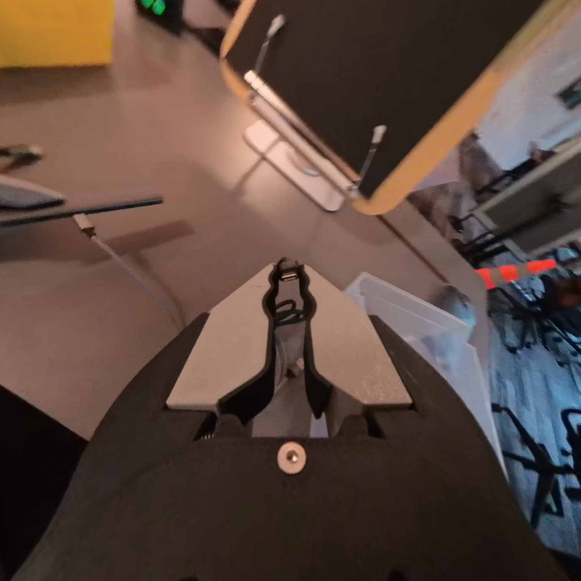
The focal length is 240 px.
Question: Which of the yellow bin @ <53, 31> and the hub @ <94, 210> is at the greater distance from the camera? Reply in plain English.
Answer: Out of the yellow bin @ <53, 31> and the hub @ <94, 210>, the one further from the camera is the yellow bin.

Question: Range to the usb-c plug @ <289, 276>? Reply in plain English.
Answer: The estimated depth of the usb-c plug @ <289, 276> from the camera is 13.7 cm.

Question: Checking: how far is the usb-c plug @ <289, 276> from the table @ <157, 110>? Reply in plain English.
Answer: Between the usb-c plug @ <289, 276> and the table @ <157, 110>, the distance is 41.0 cm.

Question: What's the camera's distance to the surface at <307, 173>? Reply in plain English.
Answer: As far as I can tell, the surface at <307, 173> is 49.1 cm from the camera.

